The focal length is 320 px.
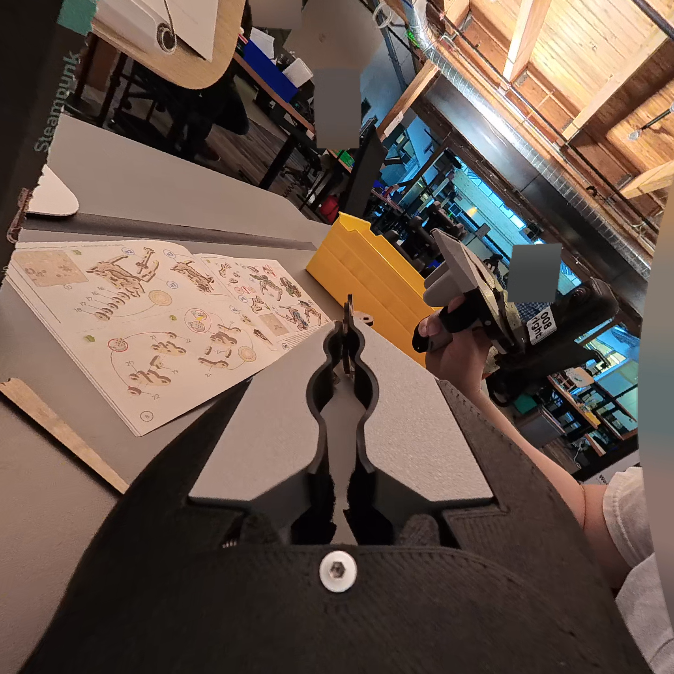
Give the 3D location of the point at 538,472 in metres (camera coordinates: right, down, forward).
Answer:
(0.044, 0.030, 0.067)

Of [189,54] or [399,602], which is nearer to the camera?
[399,602]

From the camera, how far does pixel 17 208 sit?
14.5 centimetres

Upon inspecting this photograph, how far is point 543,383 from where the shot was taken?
4191 mm

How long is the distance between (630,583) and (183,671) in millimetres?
432

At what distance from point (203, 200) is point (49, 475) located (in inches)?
15.29

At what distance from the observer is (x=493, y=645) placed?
40 millimetres

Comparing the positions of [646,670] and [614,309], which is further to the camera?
[614,309]

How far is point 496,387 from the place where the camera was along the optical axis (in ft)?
7.288

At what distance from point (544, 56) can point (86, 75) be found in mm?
5594

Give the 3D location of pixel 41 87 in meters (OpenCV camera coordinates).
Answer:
(-0.103, -0.087, 0.119)

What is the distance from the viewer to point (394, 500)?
6.6cm

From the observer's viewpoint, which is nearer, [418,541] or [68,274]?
[418,541]

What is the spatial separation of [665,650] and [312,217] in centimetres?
438.6

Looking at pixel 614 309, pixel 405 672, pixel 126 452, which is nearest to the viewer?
pixel 405 672

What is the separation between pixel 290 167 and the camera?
4951mm

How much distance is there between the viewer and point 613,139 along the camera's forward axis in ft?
15.074

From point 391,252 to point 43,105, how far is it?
0.579 m

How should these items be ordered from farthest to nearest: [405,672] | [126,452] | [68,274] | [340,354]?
[68,274] > [126,452] > [340,354] > [405,672]

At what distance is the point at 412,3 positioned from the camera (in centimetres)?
434.4

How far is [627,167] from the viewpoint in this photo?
480.1cm

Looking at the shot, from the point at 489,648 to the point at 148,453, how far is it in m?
0.172

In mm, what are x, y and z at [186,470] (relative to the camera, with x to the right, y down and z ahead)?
(-33, 30, 70)
